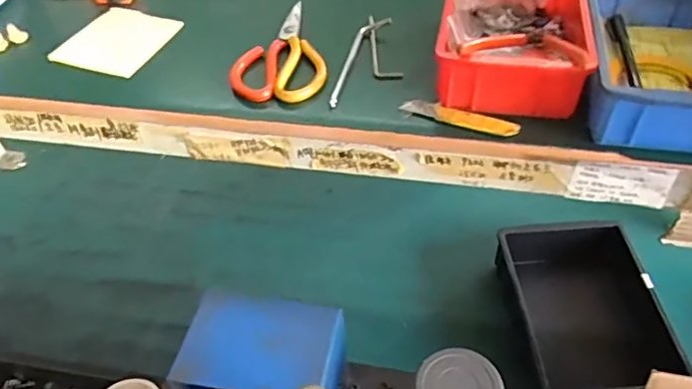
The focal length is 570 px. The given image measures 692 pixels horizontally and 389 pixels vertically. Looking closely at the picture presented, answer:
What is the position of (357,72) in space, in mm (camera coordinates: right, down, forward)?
(12, -119, 567)

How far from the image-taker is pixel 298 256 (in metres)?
0.955

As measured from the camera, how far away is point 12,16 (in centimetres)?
68.6

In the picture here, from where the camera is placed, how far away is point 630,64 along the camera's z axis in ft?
1.671

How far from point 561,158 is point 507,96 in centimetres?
7.1

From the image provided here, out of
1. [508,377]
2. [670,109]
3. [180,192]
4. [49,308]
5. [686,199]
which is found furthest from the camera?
[180,192]

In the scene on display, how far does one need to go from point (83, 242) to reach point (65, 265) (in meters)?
0.053

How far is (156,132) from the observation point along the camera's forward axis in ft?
1.850

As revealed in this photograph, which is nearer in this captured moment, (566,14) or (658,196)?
(658,196)

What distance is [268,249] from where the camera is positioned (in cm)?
96.1

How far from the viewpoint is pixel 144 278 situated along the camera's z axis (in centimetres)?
97.6

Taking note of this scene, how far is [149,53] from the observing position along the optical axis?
62.2 centimetres

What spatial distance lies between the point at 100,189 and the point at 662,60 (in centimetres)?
99.9

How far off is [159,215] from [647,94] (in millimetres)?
855

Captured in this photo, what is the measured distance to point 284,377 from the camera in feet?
1.548

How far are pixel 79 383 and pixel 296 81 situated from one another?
0.538m

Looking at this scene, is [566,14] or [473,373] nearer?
[473,373]

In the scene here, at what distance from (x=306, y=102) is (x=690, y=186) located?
346 millimetres

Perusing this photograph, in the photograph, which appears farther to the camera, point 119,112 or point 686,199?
point 119,112

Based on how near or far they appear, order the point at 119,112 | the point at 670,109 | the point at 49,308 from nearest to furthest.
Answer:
the point at 670,109 < the point at 119,112 < the point at 49,308

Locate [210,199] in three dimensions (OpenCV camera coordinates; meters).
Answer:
(-0.253, 0.012, 1.073)

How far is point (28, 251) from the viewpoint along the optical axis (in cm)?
102.4

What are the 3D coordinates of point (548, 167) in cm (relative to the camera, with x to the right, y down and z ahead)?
(17.8, -2.4, 49.5)
